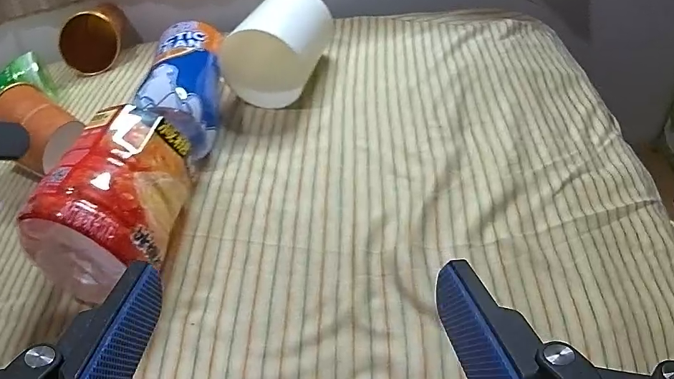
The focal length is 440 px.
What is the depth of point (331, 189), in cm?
28.5
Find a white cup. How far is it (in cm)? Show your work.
Pixel: (270, 55)
Edge pixels: (238, 26), (314, 66)
Span in pixels = sqrt((314 - 238)^2 + (66 - 26)^2) = 86 px
True span ≈ 6.5 cm
Depth = focal length * true span / span in pixels = 440 * 6.5 / 86 = 33.3 cm
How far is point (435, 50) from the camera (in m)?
0.379
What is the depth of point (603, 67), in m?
0.510
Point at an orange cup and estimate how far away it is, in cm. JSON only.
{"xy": [23, 104], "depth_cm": 30.3}
